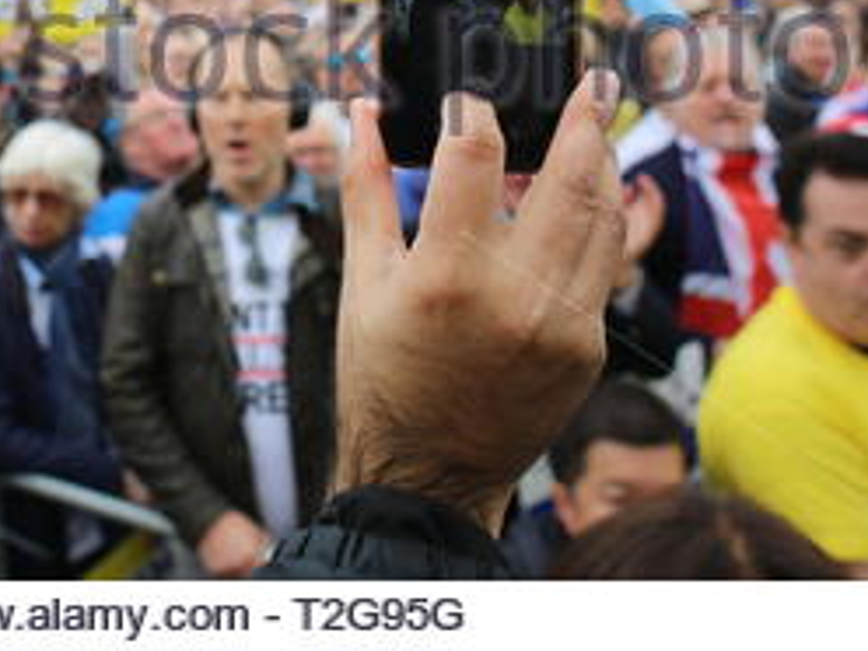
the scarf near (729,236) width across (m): 0.2
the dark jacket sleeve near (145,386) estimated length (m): 0.7
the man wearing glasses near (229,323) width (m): 0.4
